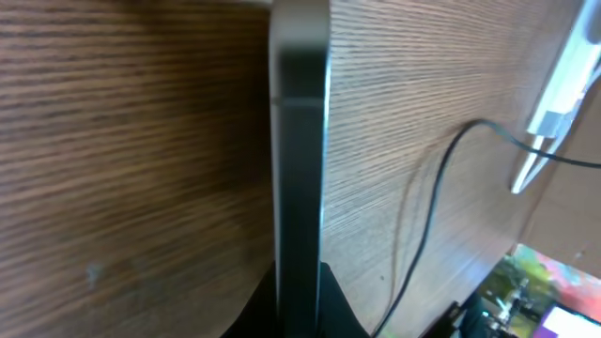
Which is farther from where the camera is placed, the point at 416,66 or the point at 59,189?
the point at 416,66

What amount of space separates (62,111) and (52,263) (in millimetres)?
41

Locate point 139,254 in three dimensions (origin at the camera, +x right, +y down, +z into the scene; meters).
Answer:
(-0.050, 0.026, 0.094)

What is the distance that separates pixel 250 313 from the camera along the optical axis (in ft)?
0.203

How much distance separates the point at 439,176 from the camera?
230mm

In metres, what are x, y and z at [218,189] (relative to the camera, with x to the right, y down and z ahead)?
(-0.028, 0.006, 0.104)

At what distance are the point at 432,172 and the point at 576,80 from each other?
0.779 ft

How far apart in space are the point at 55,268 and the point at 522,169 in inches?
19.44

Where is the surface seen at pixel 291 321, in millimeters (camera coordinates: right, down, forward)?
(-2, 33, 66)

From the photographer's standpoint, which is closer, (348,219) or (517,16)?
(348,219)

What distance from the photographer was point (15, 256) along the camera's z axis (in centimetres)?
7.3

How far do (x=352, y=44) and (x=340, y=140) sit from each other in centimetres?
4.0

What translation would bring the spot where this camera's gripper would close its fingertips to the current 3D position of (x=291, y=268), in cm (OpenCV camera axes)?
(-0.1, -1.4, -3.3)

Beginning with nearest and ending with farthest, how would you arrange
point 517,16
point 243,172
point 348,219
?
point 243,172, point 348,219, point 517,16

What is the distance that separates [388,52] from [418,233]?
170 millimetres

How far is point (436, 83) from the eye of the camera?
17.4cm

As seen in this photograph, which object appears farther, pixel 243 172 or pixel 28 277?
pixel 243 172

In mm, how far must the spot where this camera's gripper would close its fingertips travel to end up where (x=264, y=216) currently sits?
35

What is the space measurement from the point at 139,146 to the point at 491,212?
0.455 m

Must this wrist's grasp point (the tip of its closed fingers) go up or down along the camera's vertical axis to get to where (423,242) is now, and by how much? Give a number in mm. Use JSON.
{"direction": "down", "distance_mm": 30}

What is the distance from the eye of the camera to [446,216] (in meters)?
0.286

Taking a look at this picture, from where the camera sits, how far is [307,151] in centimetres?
5.2

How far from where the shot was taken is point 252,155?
108 millimetres

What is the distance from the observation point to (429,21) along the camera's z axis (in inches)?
5.76

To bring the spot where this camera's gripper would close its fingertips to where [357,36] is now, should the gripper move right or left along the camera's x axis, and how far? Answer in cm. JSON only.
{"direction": "right", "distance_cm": 2.3}

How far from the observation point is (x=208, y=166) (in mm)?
98

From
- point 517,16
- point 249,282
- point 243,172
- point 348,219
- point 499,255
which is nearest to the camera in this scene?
point 243,172
